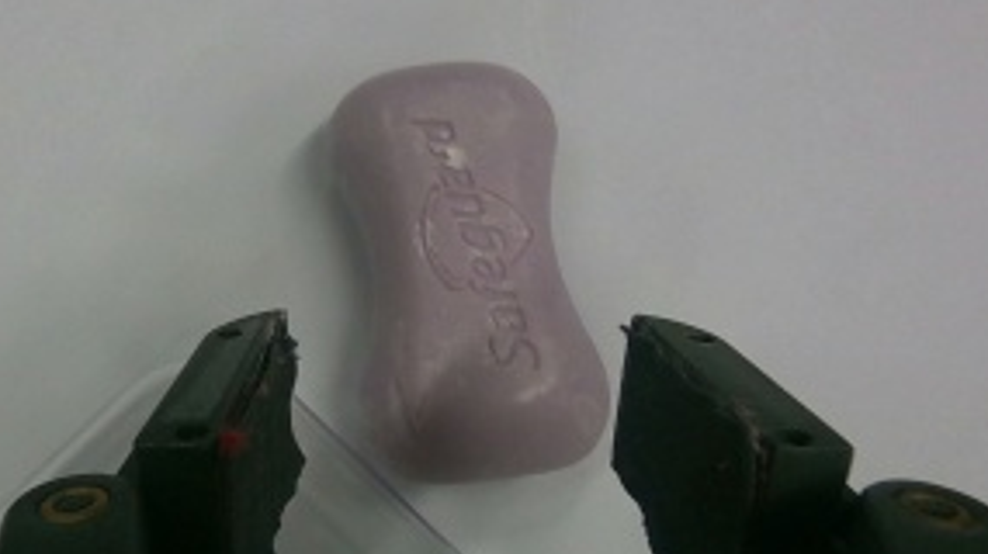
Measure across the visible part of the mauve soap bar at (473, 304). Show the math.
Real span ≈ 8.8 cm
Endpoints: (443, 67), (496, 476)
Apparent span = √((496 - 443)² + (476 - 67)²) = 412 px
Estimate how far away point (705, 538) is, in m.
0.081
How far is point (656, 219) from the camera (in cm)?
18.5
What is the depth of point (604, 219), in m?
0.185
